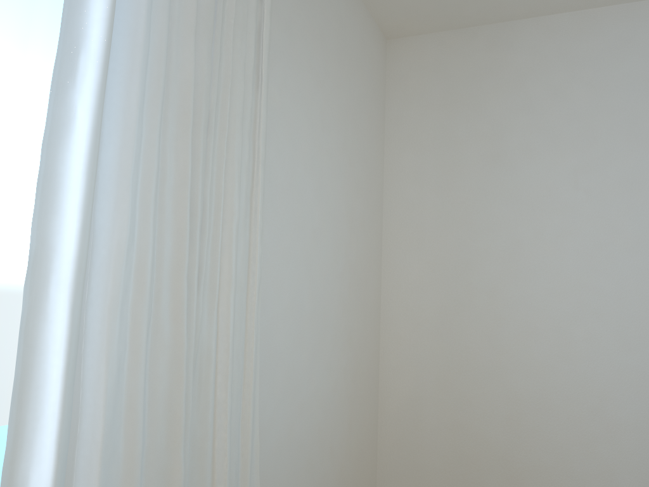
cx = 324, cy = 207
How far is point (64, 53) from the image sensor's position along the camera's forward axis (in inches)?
41.4

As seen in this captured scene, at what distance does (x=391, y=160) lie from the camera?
9.86 feet

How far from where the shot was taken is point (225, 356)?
4.50 ft

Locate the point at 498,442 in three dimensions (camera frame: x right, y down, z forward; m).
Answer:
(0.79, 1.07, 2.56)

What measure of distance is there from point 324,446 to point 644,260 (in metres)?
1.59

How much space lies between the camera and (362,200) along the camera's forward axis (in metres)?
2.67

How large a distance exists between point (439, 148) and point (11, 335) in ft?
7.46

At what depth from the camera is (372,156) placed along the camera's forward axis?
2.84 metres

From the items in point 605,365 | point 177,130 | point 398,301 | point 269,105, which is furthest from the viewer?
point 398,301

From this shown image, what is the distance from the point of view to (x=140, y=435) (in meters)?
1.06

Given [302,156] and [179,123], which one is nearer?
[179,123]

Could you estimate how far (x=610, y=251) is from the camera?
252cm

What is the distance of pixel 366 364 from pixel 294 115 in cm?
128

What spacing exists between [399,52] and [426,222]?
967 millimetres

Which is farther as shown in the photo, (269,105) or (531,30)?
(531,30)

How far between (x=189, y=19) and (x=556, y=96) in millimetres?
2041

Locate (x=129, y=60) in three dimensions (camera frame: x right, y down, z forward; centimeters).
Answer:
(-39, -30, 113)

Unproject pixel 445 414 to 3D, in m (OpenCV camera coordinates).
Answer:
(0.57, 0.98, 2.67)

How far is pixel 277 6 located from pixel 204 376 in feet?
4.07

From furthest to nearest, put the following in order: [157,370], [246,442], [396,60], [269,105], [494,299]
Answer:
[396,60], [494,299], [269,105], [246,442], [157,370]

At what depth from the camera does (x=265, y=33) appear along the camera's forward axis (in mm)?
1672

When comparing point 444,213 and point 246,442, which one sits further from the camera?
point 444,213

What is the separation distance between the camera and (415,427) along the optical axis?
8.89 ft
